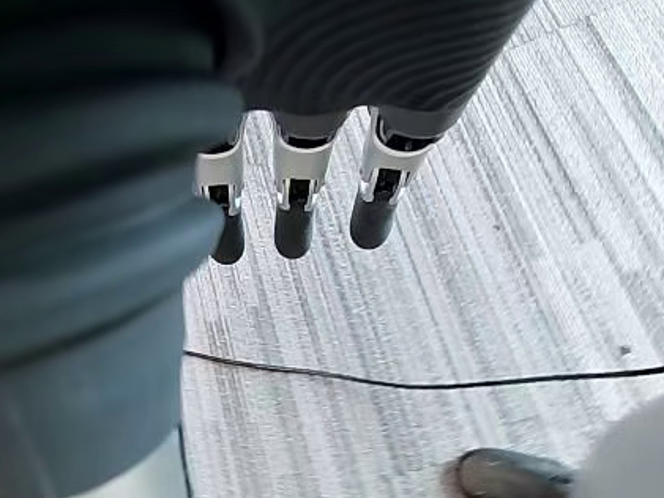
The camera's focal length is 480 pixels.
sensor-to-pixel [136, 319] distance: 5.8 cm.
3D dist pixel [136, 319] to pixel [656, 303]: 60.2 cm.
camera-nearest of pixel [171, 314] and pixel [656, 303]: Pixel [171, 314].
range pixel [175, 215] to pixel [82, 372]: 2.3 cm.
closer one (pixel [297, 51], pixel [82, 372]): Pixel [82, 372].
direct distance pixel [297, 51]–pixel [171, 314]: 4.5 cm.
